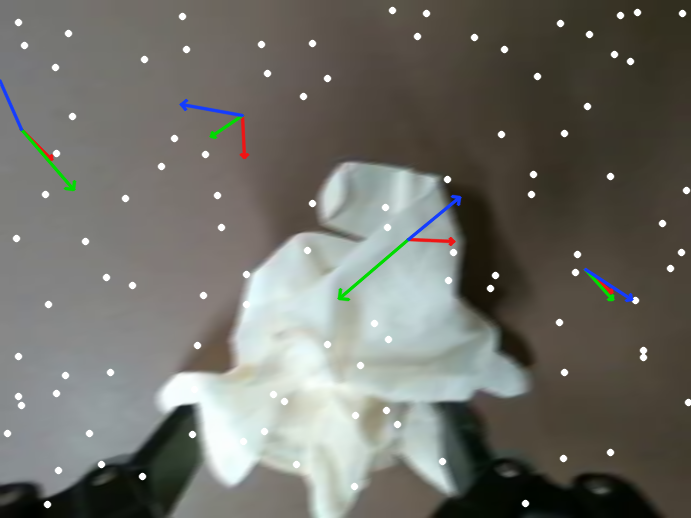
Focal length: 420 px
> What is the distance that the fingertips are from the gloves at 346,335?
2.9 cm
